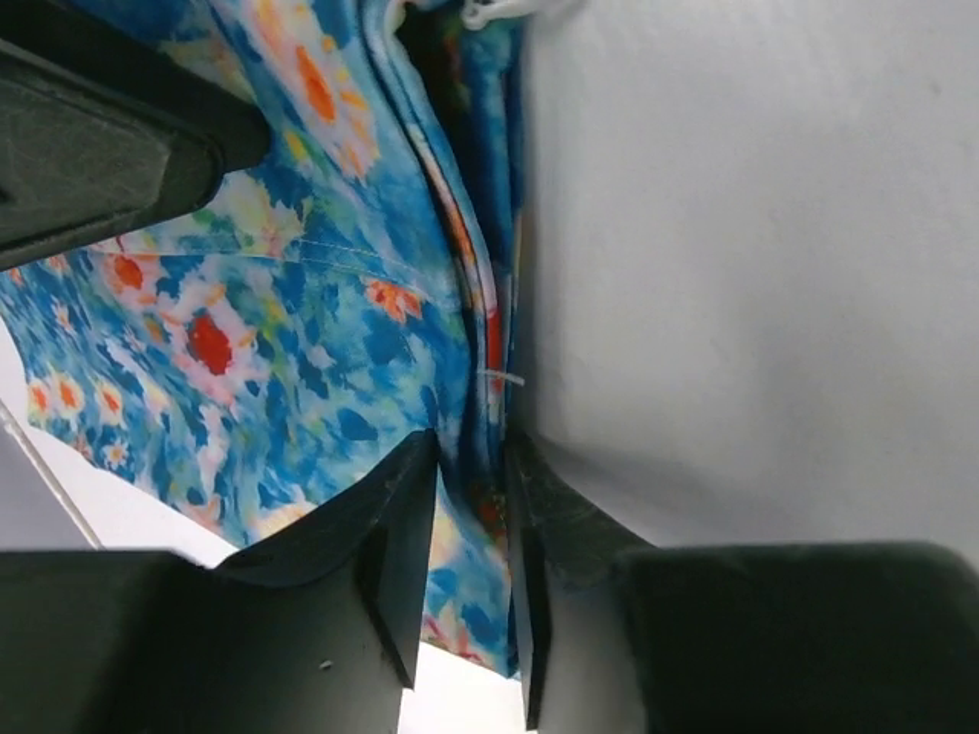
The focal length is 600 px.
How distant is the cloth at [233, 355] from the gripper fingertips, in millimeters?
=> The cloth at [233, 355] is located 90 millimeters from the end effector's fingertips.
